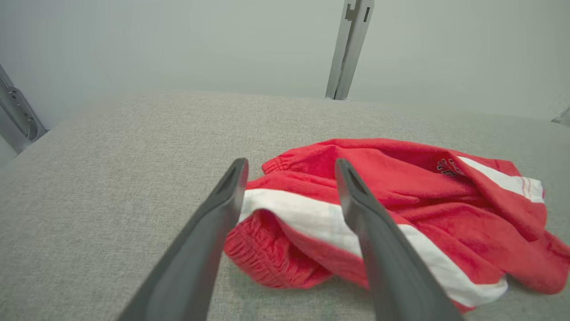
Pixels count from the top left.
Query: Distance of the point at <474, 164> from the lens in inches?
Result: About 7.9 inches.
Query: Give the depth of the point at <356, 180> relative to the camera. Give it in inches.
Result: That's 3.4 inches.
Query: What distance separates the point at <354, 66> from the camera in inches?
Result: Close to 25.8 inches.
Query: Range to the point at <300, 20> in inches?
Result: Its depth is about 22.3 inches.
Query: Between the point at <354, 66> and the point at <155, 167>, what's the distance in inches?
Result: About 24.2 inches.
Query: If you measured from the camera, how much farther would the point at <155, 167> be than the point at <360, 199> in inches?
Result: The gap is 6.1 inches.
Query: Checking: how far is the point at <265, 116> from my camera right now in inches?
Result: Looks like 13.0 inches.
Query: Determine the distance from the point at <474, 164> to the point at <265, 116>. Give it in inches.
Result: Approximately 10.1 inches.
